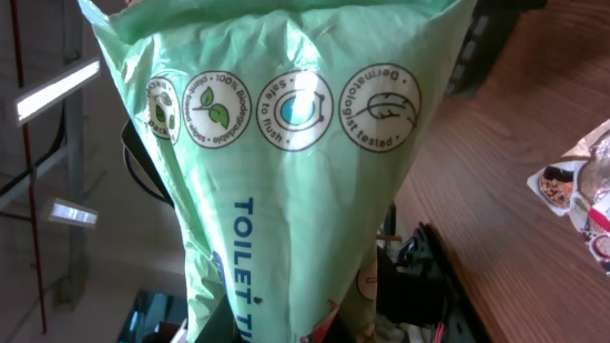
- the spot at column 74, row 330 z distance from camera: 3.96 metres
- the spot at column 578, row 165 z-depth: 0.36 metres
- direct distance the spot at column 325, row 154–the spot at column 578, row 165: 0.39 metres
